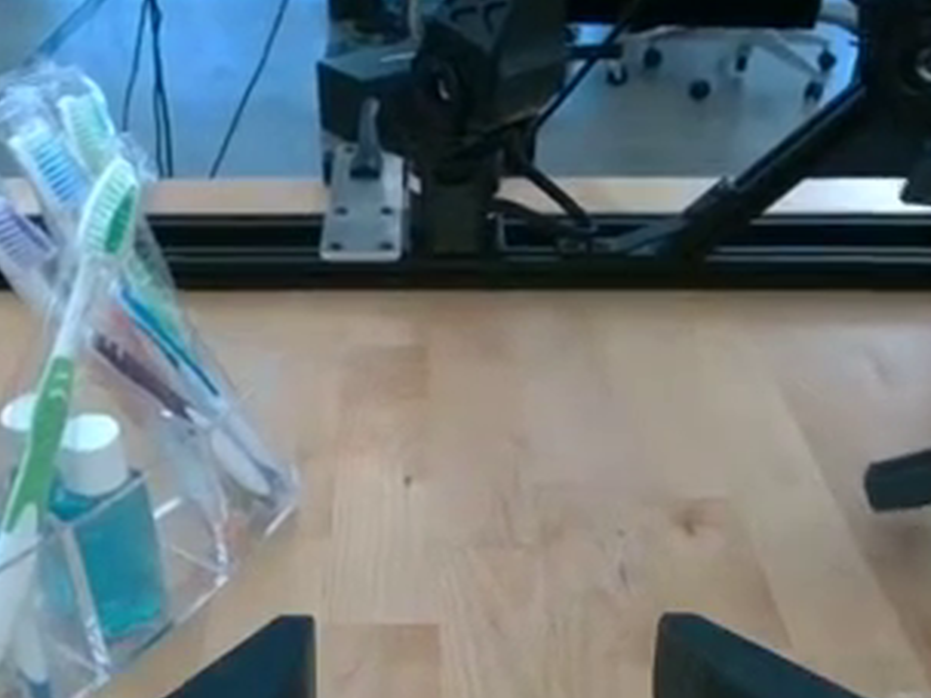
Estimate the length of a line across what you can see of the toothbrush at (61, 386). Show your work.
Physical span ≈ 16.3 cm
Edge pixels: (13, 653), (100, 178)
Span in the image = √((100 − 13)² + (653 − 178)²) = 483 px
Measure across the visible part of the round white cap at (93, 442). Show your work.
Physical span ≈ 2.9 cm
Edge pixels: (93, 413), (93, 496)
Span in the image = 496 − 413 = 83 px
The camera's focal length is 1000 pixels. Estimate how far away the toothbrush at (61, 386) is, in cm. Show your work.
Distance from the camera = focal length × physical span / span in the image = 1000 × 16.3 / 483 = 33.7 cm
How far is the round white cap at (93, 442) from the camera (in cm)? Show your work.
Distance from the camera = focal length × physical span / span in the image = 1000 × 2.9 / 83 = 34.9 cm
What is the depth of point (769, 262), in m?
0.614
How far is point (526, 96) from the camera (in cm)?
56.3
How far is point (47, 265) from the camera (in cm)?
34.3
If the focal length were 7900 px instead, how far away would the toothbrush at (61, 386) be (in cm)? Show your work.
Distance from the camera = focal length × physical span / span in the image = 7900 × 16.3 / 483 = 266.6 cm
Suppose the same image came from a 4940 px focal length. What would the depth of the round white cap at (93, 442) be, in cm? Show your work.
Distance from the camera = focal length × physical span / span in the image = 4940 × 2.9 / 83 = 172.6 cm
